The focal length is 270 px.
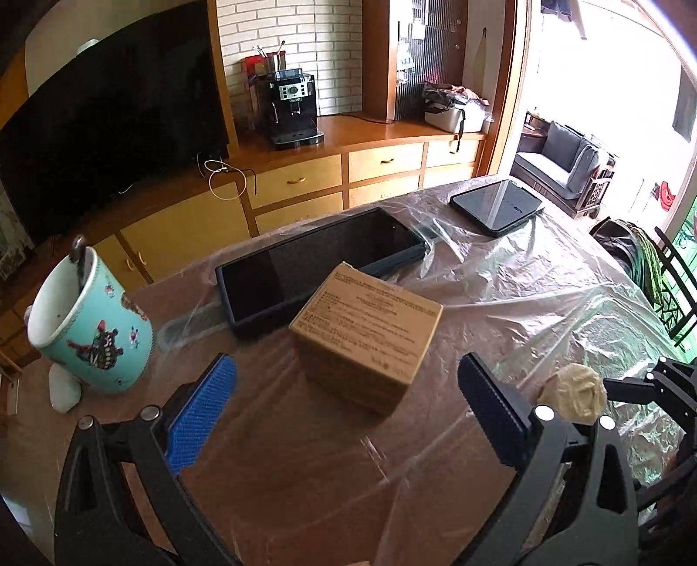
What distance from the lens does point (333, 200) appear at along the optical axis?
48.80 inches

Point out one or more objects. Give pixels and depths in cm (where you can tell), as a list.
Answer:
- small white case (62, 392)
- paper ball (572, 392)
- teal mug (91, 330)
- brown cardboard box (366, 330): 11.0 cm

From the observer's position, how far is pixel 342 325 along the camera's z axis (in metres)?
0.11

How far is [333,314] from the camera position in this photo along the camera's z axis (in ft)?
0.38

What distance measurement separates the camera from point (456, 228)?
237 mm

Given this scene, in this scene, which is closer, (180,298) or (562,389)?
(562,389)

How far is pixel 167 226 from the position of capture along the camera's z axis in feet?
2.98

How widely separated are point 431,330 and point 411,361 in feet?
0.06

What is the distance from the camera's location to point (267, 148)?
106.3 cm

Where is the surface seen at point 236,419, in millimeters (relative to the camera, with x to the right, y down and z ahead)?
(-64, 79, 133)

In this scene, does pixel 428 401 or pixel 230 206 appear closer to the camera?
pixel 428 401

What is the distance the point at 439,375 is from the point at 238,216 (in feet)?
3.60

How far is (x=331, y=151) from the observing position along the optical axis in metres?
1.04

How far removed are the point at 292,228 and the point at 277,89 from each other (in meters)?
0.99

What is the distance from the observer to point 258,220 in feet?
3.69

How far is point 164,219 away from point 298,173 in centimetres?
59.7

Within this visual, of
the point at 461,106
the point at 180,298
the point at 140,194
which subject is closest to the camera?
the point at 180,298

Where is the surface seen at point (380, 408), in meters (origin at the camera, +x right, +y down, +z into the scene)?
(0.018, 0.064, 0.127)
